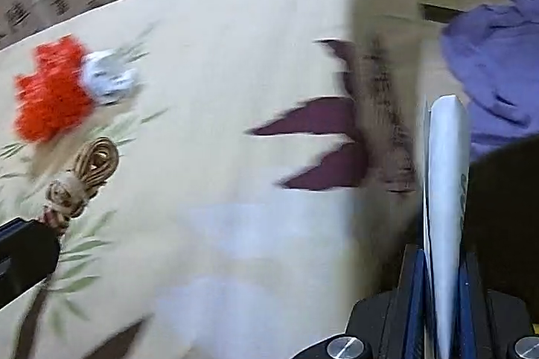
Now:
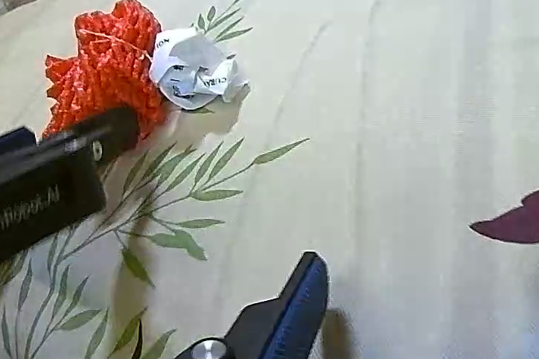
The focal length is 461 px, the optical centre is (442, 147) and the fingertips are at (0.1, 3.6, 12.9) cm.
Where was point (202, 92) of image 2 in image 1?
[114, 89]
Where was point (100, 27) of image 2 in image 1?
[51, 53]
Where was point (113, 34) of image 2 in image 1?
[59, 57]
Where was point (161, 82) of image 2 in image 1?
[89, 84]
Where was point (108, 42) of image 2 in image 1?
[56, 61]
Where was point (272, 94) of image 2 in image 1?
[156, 87]
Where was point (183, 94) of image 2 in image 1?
[103, 93]
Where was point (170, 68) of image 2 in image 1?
[94, 75]
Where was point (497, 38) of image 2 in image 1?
[292, 33]
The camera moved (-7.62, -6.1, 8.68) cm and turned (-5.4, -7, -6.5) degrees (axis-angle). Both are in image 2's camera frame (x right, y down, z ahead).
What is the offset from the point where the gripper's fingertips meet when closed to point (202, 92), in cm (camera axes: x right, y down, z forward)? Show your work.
Match in image 1: (114, 89)
Lens distortion: too large to triangulate
Depth by eye ≈ 17.6 cm
Right of the camera ≈ -10.2 cm
Down from the camera ≈ -2.4 cm
From the fingertips = (right, down, depth) - fingertips = (-10.2, -2.4, 17.6) - (0.1, 3.6, 12.9) = (-10.3, -6.0, 4.7) cm
Between the fingers? no
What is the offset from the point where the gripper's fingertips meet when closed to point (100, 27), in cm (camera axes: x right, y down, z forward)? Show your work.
Match in image 1: (51, 53)
Lens distortion: too large to triangulate
Depth by eye ≈ 15.9 cm
Right of the camera ≈ -15.3 cm
Down from the camera ≈ -5.4 cm
From the fingertips = (right, down, depth) - fingertips = (-15.3, -5.4, 15.9) - (0.1, 3.6, 12.9) = (-15.4, -9.0, 3.0) cm
Between the fingers? no
